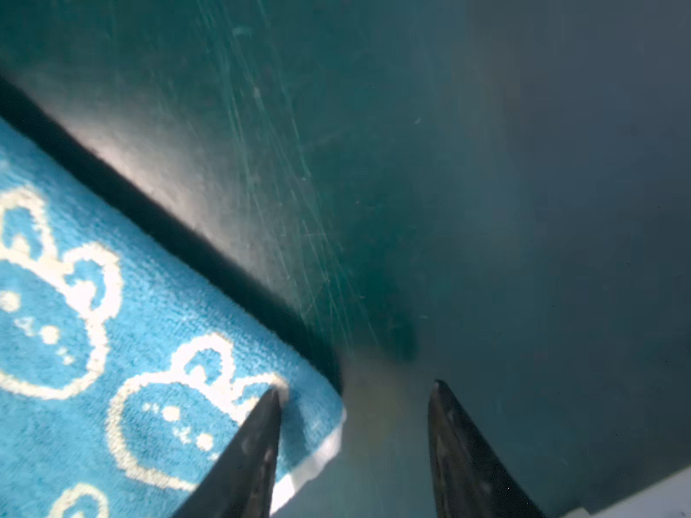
How far back from the lens is the towel @ (x=60, y=314)? -> roughly 8.5 cm
What distance is the surface at (x=223, y=308) from the camera at? -> roughly 9.1 cm
Tell me the distance between the camera and the surface at (x=474, y=148). -> roughly 8.8 cm
Range to the surface at (x=115, y=215)? -> roughly 8.4 cm
From this vantage point, how far off is the surface at (x=528, y=255)? -> roughly 9.9 cm
Distance of the surface at (x=220, y=323) from the lens? -> roughly 8.9 cm
How far away does the surface at (x=46, y=456) sit from the point where this was shot? -> roughly 9.8 cm
